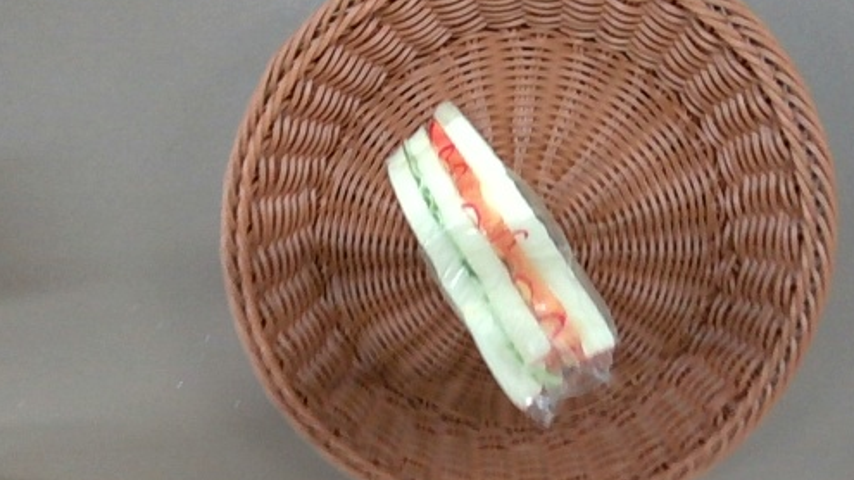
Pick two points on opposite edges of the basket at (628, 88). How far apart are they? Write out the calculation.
Physical size: about 28.6 cm
Opposite edges: (223, 226), (834, 226)
Size in the image = 834 - 223 = 611 px
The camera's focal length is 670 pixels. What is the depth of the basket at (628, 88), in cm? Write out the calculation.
Depth = focal length * physical size / size in the image = 670 * 28.6 / 611 = 31.4 cm
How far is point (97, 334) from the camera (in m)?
0.399
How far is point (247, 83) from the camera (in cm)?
35.5
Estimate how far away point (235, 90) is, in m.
0.356
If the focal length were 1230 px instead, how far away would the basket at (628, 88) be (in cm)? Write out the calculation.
Depth = focal length * physical size / size in the image = 1230 * 28.6 / 611 = 57.6 cm
